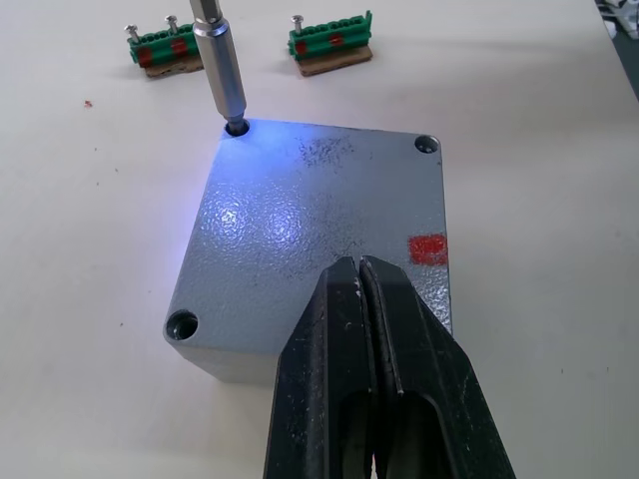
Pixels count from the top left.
Find the distance between the small screw seen at <296, 19> and the camera.
(1) 63 mm (2) 199 mm (3) 112 mm
(2) 199 mm
Whats the length of the green block seen at <318, 40>
(1) 44 mm (2) 11 mm (3) 23 mm
(1) 44 mm
How far do you reckon the green block seen at <318, 40> is from the small screw seen at <296, 19>? Answer in mm. A rough figure will do.
15 mm.
